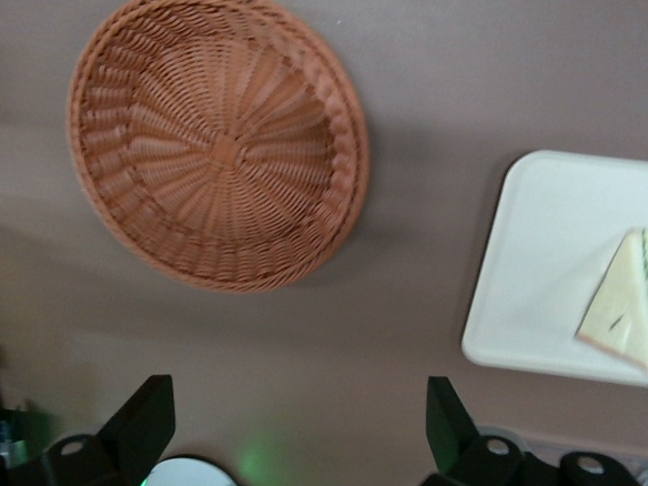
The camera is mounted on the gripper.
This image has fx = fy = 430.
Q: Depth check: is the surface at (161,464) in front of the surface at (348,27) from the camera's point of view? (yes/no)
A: No
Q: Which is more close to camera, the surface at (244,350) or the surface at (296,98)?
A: The surface at (296,98)
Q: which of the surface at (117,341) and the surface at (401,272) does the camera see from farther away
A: The surface at (117,341)
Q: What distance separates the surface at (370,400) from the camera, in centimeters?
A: 58.5 centimetres
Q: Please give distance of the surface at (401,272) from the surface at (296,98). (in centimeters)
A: 22.5 centimetres
